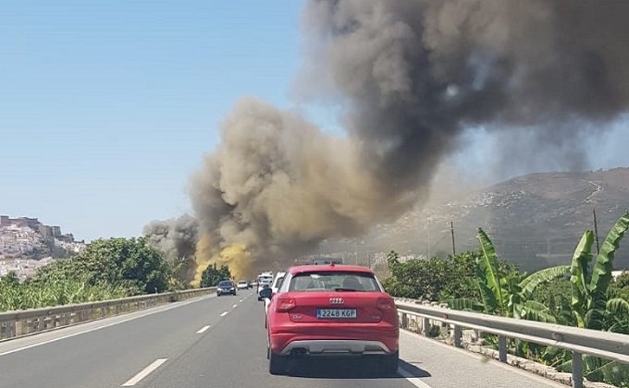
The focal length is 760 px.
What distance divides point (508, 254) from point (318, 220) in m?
18.3

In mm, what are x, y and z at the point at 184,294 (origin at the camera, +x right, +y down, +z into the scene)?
(-9445, 7294, 55344)

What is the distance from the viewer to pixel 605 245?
42.0ft

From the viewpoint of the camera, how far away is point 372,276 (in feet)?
35.6

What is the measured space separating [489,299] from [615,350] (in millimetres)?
8052

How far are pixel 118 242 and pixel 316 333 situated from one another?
4352cm

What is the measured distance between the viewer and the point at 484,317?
12.5 m

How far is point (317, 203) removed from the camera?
2613 inches

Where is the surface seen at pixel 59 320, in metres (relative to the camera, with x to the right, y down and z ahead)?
(-8.04, 3.98, 24.03)

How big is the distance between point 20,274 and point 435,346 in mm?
58581

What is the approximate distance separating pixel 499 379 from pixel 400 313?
10.8 metres

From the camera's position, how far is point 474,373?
1045 cm

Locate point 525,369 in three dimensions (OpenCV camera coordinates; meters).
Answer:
(3.10, 2.57, 11.18)

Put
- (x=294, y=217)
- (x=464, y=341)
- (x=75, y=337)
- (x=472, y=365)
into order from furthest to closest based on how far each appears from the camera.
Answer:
(x=294, y=217) > (x=75, y=337) > (x=464, y=341) > (x=472, y=365)

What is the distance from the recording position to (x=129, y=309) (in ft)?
117

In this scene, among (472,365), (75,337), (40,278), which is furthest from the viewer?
(40,278)

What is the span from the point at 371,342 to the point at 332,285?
4.35ft

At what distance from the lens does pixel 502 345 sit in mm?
11969

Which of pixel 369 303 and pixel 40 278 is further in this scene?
pixel 40 278

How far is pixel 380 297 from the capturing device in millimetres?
10422

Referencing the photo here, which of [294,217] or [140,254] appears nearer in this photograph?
[140,254]

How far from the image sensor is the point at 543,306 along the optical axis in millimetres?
14570

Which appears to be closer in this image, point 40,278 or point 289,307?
point 289,307
